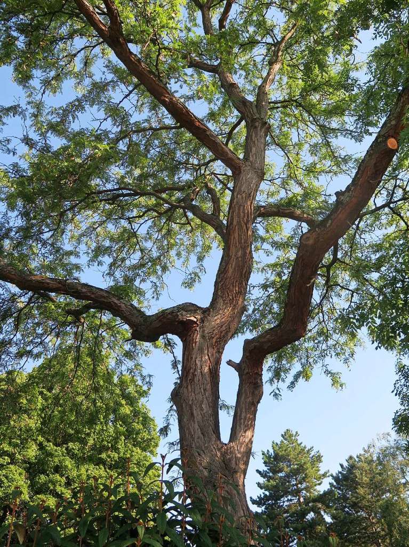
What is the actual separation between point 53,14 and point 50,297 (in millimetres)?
3956

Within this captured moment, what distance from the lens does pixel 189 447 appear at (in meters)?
4.30

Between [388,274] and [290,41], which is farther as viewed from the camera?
[290,41]

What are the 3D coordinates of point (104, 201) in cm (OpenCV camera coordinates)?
(-168, -122, 733)

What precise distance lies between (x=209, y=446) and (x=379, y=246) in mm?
4795

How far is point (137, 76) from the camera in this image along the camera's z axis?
18.9ft

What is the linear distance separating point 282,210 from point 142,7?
367cm

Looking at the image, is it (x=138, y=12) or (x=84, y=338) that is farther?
(x=84, y=338)

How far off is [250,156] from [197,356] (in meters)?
3.28

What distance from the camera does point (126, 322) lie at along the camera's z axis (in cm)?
548

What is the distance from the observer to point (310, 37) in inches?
273

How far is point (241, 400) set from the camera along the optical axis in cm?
542

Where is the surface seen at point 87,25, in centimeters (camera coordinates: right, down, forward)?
(-193, -407, 714)

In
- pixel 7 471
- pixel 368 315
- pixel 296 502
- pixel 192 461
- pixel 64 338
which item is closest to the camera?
pixel 192 461

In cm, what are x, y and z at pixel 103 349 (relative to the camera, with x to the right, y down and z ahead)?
(-184, 138, 788)

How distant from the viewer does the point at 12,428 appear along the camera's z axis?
8.95m

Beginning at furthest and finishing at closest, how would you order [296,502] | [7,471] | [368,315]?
[296,502] > [7,471] > [368,315]

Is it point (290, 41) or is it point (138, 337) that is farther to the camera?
point (290, 41)

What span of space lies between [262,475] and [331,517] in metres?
5.57

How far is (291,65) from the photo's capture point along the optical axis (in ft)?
27.1

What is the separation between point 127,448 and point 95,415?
33.6 ft

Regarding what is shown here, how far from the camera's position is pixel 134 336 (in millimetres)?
5461

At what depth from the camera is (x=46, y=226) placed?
669cm
